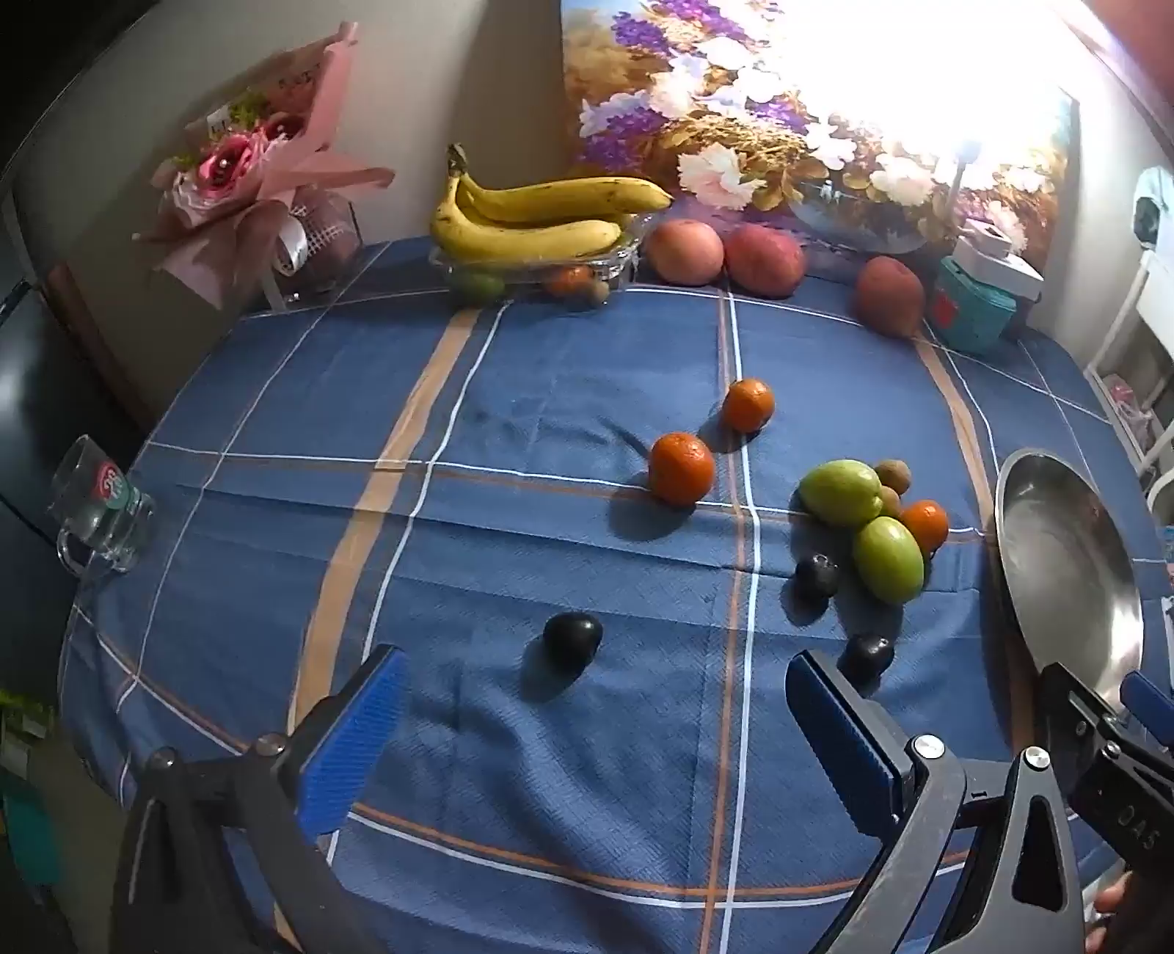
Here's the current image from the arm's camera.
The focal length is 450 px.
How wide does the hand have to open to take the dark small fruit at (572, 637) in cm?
2.7 centimetres

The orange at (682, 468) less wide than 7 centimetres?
Yes

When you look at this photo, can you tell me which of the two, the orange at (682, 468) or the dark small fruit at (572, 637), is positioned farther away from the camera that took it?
The orange

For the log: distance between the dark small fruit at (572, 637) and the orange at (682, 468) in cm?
10.5 centimetres

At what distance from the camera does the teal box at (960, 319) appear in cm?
32.2 centimetres

